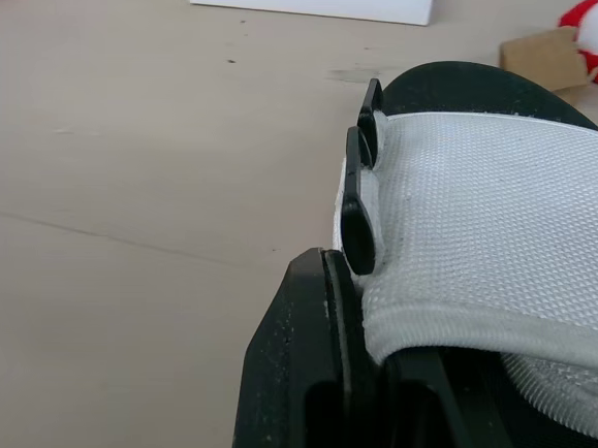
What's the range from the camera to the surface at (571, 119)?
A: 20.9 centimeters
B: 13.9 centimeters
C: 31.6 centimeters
B
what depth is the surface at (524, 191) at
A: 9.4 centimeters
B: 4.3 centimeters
A
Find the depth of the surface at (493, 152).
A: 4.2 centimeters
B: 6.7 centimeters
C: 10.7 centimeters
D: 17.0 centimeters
C
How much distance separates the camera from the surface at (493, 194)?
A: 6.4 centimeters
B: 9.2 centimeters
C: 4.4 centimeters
B
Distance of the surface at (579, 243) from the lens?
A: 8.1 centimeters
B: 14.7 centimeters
A
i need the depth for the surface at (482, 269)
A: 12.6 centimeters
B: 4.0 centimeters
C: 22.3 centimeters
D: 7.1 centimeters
D
